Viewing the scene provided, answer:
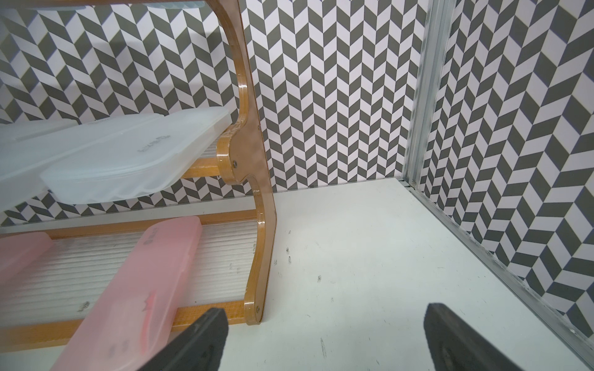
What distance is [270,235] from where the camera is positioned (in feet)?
0.955

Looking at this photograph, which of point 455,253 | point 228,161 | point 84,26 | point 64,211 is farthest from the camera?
point 64,211

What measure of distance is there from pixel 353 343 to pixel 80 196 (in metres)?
0.240

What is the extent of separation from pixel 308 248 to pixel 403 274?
128mm

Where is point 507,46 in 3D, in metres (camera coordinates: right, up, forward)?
(0.272, 0.183, 0.280)

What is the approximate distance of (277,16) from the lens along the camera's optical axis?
352mm

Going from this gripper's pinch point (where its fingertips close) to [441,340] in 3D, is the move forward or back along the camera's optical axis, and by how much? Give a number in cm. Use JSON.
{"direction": "back", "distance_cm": 1.8}

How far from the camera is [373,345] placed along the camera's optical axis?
0.199 m

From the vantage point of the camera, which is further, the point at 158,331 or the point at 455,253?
the point at 455,253

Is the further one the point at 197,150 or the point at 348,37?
the point at 348,37

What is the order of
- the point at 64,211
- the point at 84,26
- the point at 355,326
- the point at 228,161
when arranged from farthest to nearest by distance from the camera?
the point at 64,211
the point at 84,26
the point at 355,326
the point at 228,161

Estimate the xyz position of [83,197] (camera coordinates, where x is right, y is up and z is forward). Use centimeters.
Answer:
(-13.6, -0.3, 12.8)

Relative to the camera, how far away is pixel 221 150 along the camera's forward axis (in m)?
0.177

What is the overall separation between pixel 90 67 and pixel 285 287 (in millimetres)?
457

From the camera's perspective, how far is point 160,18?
33.2 centimetres

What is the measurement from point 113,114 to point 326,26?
0.410 metres

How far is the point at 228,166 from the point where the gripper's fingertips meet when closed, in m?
0.130

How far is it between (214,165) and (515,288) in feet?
1.222

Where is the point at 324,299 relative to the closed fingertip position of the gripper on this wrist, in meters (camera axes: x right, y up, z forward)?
(0.018, -0.066, 0.145)

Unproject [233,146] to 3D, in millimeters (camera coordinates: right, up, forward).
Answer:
(-65, 38, 187)

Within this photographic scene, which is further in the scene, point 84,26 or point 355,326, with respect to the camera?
point 84,26

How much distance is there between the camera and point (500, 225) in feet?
1.048

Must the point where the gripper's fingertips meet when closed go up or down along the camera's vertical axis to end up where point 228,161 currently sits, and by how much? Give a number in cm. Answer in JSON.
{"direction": "up", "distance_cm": 7.5}

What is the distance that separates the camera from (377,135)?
0.477 metres

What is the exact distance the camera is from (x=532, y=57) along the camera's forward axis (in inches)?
9.95

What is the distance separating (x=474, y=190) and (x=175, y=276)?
473 millimetres

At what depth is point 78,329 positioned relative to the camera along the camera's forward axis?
7.99 inches
